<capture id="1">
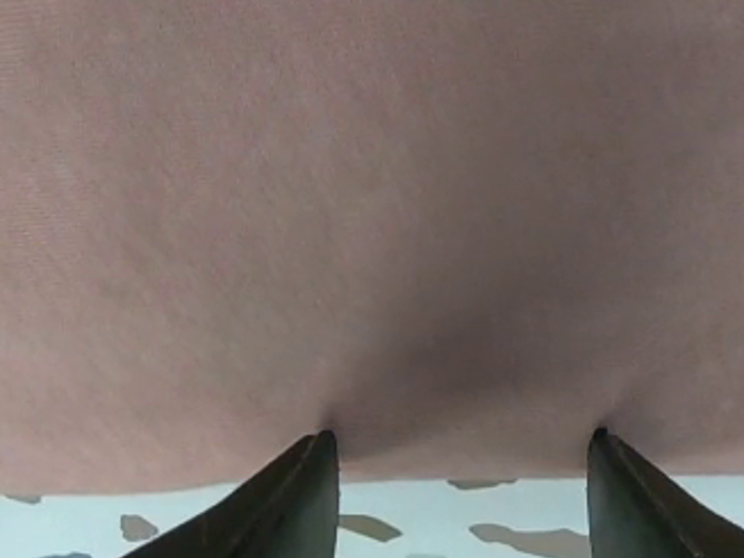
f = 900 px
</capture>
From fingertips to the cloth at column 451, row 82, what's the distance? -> approx. 63mm
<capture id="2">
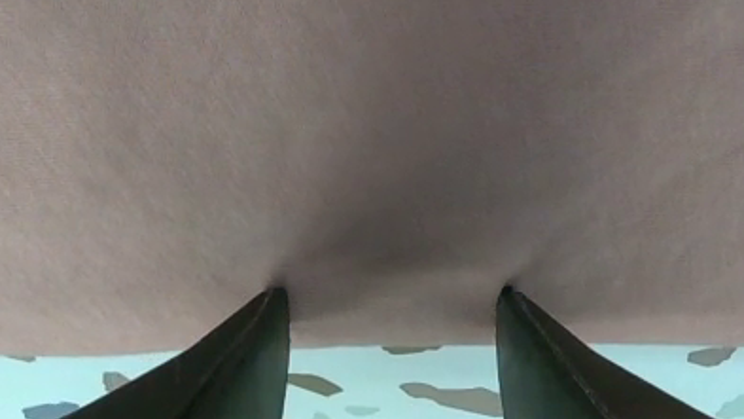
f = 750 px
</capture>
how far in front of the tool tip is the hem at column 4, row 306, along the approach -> approx. 7mm
